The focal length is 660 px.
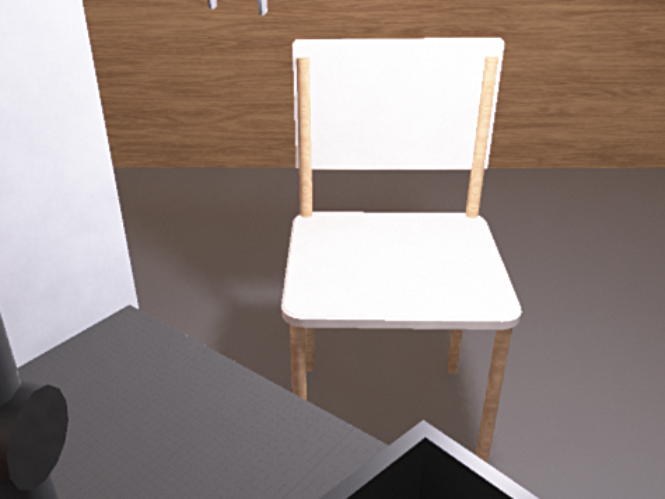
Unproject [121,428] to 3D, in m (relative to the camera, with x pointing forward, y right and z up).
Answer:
(0.624, -0.205, -0.173)

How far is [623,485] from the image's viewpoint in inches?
56.31

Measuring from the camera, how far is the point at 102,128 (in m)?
0.700

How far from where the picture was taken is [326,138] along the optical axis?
4.701 feet

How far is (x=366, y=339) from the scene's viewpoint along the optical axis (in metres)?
1.866

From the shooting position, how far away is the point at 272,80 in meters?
2.751

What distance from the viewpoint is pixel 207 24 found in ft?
8.663

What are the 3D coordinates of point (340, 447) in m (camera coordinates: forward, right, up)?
(0.606, 0.008, -0.184)

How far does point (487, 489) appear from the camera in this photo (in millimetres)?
485

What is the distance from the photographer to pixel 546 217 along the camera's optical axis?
8.269 ft

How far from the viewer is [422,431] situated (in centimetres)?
52.4
